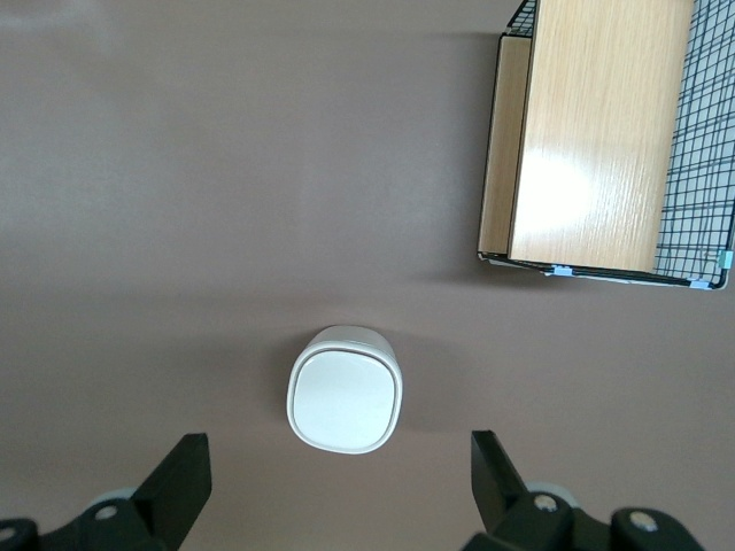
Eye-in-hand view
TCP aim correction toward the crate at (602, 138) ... 25.0 cm right / 15.8 cm up
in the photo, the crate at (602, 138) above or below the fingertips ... above
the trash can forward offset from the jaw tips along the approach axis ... 34.6 cm
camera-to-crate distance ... 46.3 cm
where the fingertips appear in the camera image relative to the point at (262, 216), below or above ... below
